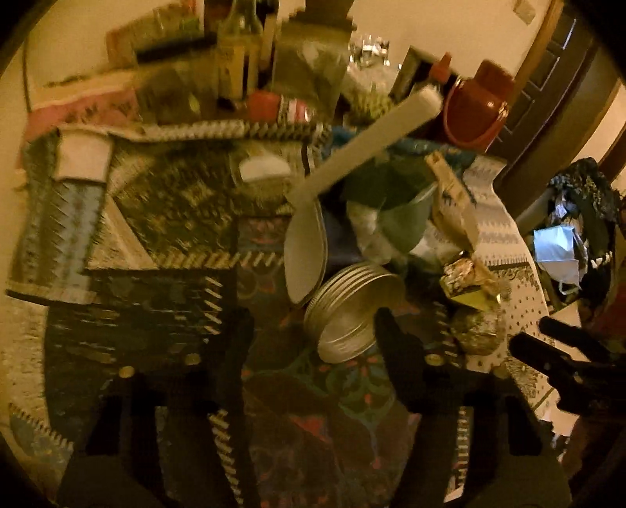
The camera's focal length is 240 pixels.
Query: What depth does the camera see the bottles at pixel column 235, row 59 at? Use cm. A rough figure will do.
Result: I'd estimate 24 centimeters.
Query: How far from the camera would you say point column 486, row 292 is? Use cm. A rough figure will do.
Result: Looks like 18 centimeters.
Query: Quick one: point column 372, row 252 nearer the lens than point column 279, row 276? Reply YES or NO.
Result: YES
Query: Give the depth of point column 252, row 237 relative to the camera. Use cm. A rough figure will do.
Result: Point column 252, row 237 sits about 21 centimeters away.
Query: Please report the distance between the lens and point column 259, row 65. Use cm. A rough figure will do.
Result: Looks like 27 centimeters.
